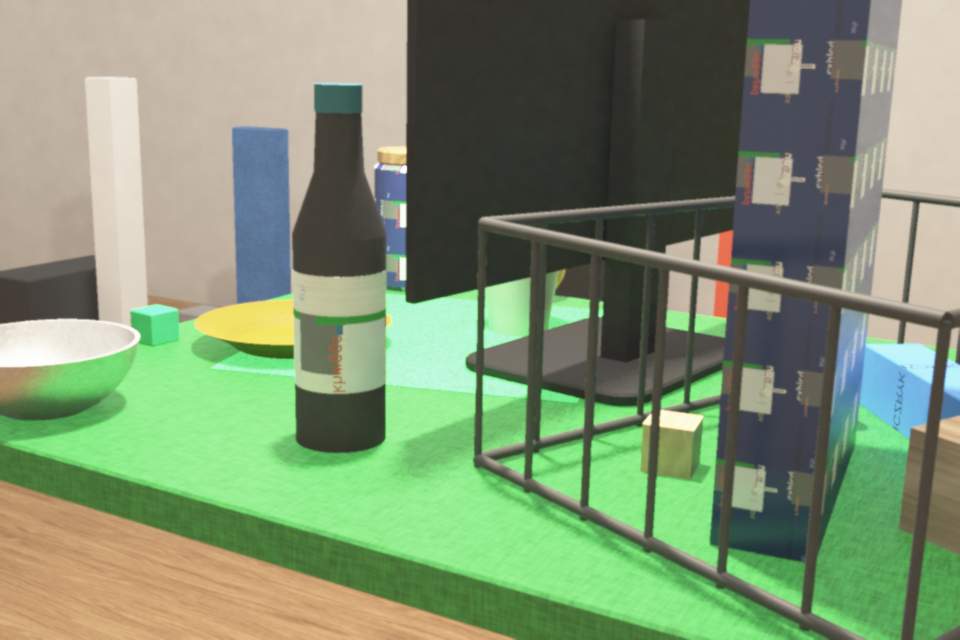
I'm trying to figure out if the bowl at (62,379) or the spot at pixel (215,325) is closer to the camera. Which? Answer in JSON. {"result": "bowl at (62,379)"}
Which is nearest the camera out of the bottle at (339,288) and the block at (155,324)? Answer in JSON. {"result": "bottle"}
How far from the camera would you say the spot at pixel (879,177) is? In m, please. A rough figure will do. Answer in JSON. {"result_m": 0.66}
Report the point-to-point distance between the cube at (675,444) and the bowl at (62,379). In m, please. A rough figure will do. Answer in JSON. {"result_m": 0.40}
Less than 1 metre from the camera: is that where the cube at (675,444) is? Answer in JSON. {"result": true}
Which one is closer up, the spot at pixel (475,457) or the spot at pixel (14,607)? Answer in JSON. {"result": "spot at pixel (475,457)"}
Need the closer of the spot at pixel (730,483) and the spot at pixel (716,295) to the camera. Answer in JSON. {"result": "spot at pixel (730,483)"}
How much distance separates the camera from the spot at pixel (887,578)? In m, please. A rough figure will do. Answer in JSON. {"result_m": 0.55}
